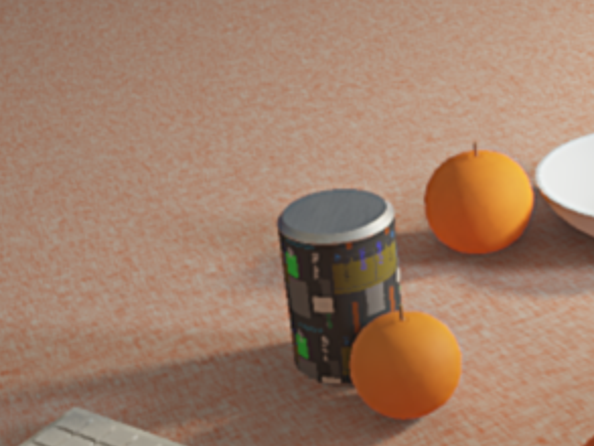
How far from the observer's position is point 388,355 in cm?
77.4

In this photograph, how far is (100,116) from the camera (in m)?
1.352

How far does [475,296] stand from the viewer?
934 millimetres

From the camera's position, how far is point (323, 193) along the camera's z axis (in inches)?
33.62

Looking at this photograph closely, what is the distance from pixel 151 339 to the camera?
930 millimetres

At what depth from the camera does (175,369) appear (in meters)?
0.889
